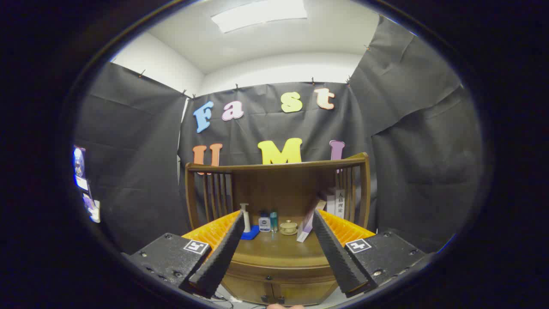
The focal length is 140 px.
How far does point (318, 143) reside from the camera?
1086mm

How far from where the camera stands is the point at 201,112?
1248mm

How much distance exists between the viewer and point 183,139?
3.682ft

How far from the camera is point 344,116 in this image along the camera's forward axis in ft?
3.655

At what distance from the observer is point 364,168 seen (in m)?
0.318

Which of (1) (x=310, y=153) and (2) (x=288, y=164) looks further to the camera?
(1) (x=310, y=153)

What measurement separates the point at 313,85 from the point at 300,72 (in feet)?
1.871

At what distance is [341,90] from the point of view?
3.955 feet

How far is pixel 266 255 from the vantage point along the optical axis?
1.269ft

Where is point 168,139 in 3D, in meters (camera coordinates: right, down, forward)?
(-1.026, -0.177, 0.969)

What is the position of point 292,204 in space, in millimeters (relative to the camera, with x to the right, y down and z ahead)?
(70, 278, 661)

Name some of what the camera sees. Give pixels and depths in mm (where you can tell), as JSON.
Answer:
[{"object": "lidded cup", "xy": [288, 227], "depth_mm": 567}, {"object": "labelled book", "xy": [339, 205], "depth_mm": 468}, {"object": "white pump bottle", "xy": [245, 216]}, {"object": "leaning box", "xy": [307, 225], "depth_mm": 484}, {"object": "small clear bottle", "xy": [264, 223]}, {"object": "wooden cabinet", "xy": [277, 262]}]

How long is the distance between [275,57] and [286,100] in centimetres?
150.8

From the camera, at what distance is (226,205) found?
619 millimetres

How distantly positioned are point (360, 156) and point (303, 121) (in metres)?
0.895

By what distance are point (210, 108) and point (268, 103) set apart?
0.620 metres

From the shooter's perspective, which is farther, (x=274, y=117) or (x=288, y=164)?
(x=274, y=117)

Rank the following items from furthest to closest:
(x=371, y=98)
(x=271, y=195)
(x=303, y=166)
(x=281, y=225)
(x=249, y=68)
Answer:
(x=249, y=68) > (x=371, y=98) > (x=271, y=195) > (x=281, y=225) > (x=303, y=166)
